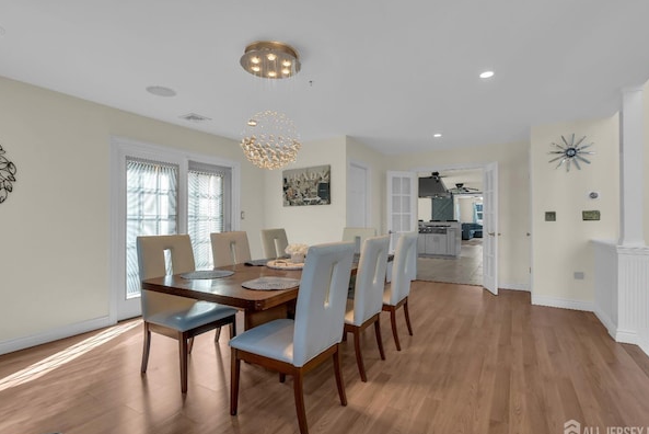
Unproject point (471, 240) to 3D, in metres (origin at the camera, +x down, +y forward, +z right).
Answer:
(1.06, 13.97, 6.57)

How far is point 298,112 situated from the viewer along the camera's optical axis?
12.2 feet

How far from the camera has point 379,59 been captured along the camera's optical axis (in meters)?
2.49

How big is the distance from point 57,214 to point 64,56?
1.51 metres

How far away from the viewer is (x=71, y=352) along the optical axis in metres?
2.82

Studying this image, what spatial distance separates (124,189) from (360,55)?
3026mm

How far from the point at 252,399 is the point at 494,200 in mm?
4338

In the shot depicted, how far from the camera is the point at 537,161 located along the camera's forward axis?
13.7 feet

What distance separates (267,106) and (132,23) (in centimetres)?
162

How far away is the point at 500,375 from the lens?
231 cm

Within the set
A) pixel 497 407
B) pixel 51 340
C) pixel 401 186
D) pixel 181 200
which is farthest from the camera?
pixel 401 186

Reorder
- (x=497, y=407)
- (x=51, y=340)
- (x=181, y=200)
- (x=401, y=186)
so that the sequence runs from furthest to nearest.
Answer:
(x=401, y=186) → (x=181, y=200) → (x=51, y=340) → (x=497, y=407)

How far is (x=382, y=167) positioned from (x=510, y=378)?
4506mm

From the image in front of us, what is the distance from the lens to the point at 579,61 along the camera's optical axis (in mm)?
2521

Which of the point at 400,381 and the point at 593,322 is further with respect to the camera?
the point at 593,322

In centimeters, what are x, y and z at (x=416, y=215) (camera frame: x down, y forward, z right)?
(-3, 607, 178)

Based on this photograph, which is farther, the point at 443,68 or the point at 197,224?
the point at 197,224

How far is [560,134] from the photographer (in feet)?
13.3

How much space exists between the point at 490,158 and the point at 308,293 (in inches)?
192

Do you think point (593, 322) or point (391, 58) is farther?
point (593, 322)

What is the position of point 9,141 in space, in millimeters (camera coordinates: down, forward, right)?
(-663, 2850, -2792)

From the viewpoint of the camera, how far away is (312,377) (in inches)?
91.0

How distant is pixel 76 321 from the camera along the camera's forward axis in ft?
10.7
